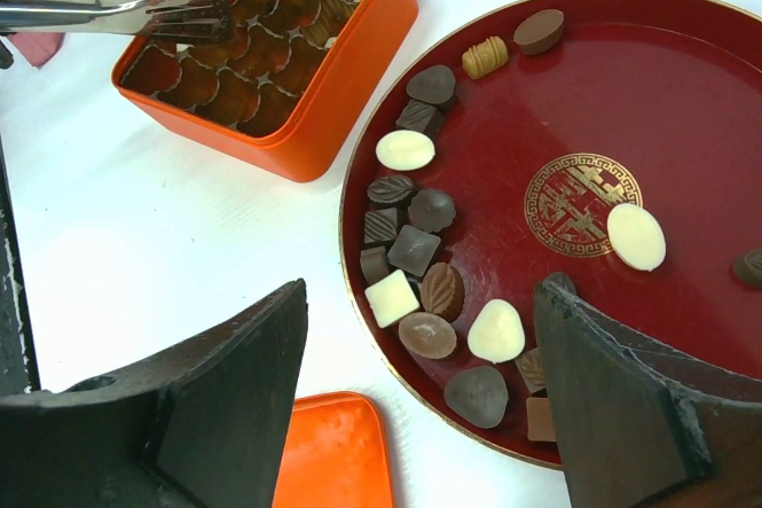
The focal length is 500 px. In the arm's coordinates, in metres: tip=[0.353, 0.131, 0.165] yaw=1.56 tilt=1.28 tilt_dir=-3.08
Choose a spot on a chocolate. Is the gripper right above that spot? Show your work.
Chocolate: at (474, 392)
Where the gripper would land: (478, 354)
Offset right in the picture ≈ -0.003 m
Offset up in the picture ≈ -0.020 m
Picture right, in the arm's axes = (cos(yaw), sin(yaw)) = (cos(1.56), sin(1.56)) = (0.011, 1.000)
Picture up, in the arm's axes = (-sin(yaw), cos(yaw)) = (-1.000, 0.011)
Move = offset right × picture right + offset up × picture up = -0.003 × (0.011, 1.000) + (-0.020) × (-1.000, 0.011) = (0.020, -0.003) m
Goal = tip + move = (0.353, 0.131) + (0.020, -0.003) = (0.373, 0.128) m
Length of the move = √(0.020² + (-0.003)²) = 0.02022 m
Lined up (within 0.02 m)? 0.02022 ≥ 0.02, so no
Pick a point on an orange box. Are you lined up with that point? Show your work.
Orange box: at (296, 151)
Where the gripper would land: (478, 354)
Offset right in the picture ≈ -0.116 m
Offset up in the picture ≈ 0.137 m
Picture right, in the arm's axes = (cos(yaw), sin(yaw)) = (cos(1.56), sin(1.56)) = (0.011, 1.000)
Picture up, in the arm's axes = (-sin(yaw), cos(yaw)) = (-1.000, 0.011)
Move = offset right × picture right + offset up × picture up = -0.116 × (0.011, 1.000) + 0.137 × (-1.000, 0.011) = (-0.138, -0.114) m
Goal = tip + move = (0.353, 0.131) + (-0.138, -0.114) = (0.215, 0.017) m
Length of the move = √((-0.138)² + (-0.114)²) = 0.179 m
Lined up (within 0.02 m)? 0.179 ≥ 0.02, so no
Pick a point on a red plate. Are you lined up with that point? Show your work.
Red plate: at (681, 111)
Where the gripper would land: (478, 354)
Offset right in the picture ≈ 0.133 m
Offset up in the picture ≈ 0.146 m
Picture right, in the arm's axes = (cos(yaw), sin(yaw)) = (cos(1.56), sin(1.56)) = (0.011, 1.000)
Picture up, in the arm's axes = (-sin(yaw), cos(yaw)) = (-1.000, 0.011)
Move = offset right × picture right + offset up × picture up = 0.133 × (0.011, 1.000) + 0.146 × (-1.000, 0.011) = (-0.145, 0.135) m
Goal = tip + move = (0.353, 0.131) + (-0.145, 0.135) = (0.208, 0.266) m
Length of the move = √((-0.145)² + 0.135²) = 0.198 m
Lined up (within 0.02 m)? 0.198 ≥ 0.02, so no
